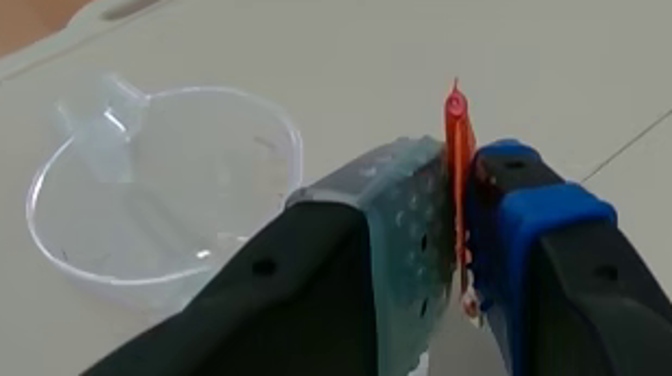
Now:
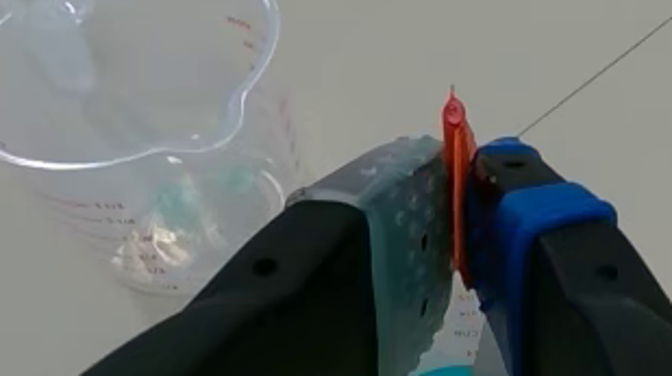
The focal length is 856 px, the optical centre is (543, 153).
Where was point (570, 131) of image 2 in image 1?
hidden
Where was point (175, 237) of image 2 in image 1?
hidden
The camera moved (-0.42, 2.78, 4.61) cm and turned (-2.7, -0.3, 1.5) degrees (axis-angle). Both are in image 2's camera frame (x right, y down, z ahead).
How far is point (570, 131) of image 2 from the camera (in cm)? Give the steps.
Same point in image 1: hidden, so can't triangulate
Depth by eye: about 34.4 cm
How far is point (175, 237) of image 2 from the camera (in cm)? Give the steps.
Same point in image 1: hidden, so can't triangulate
Depth by eye: about 26.4 cm
